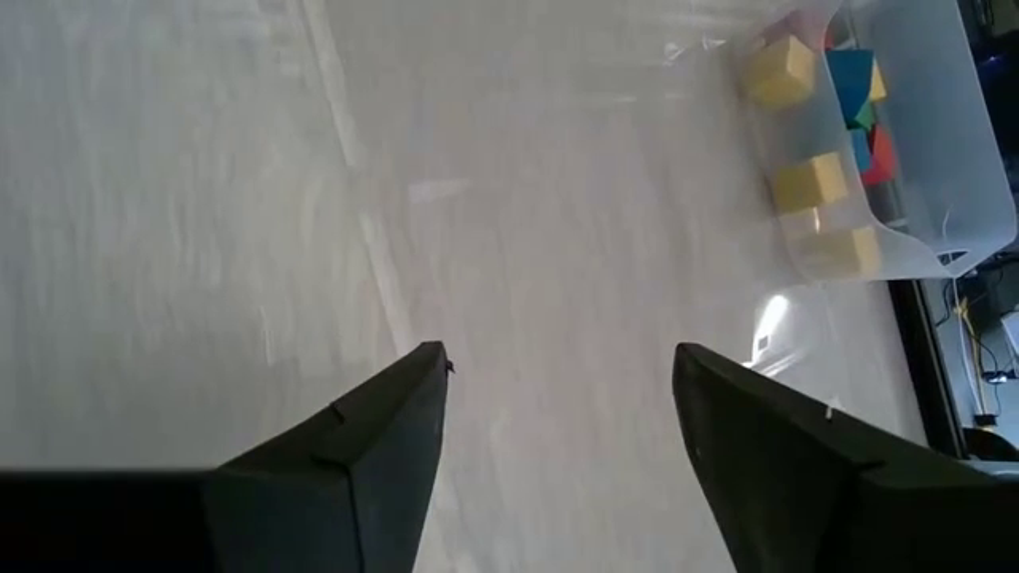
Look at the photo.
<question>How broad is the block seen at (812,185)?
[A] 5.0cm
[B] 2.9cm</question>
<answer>B</answer>
